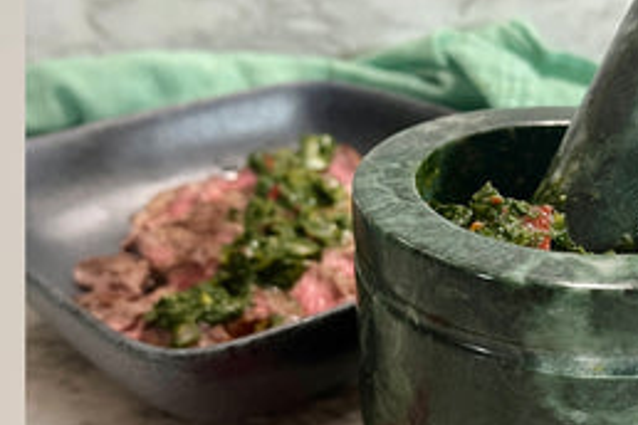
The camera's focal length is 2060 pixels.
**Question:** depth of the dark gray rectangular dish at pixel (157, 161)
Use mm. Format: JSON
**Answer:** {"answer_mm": 786}

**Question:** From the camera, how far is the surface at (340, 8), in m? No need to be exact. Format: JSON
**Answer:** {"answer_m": 0.89}

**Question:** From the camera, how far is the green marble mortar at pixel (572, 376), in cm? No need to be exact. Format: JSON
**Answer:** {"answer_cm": 51}

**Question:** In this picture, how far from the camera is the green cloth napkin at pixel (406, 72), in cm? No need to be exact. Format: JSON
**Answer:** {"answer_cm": 86}

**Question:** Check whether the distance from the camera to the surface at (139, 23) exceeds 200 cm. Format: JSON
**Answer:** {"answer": false}

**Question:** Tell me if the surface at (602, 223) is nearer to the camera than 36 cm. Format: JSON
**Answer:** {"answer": false}

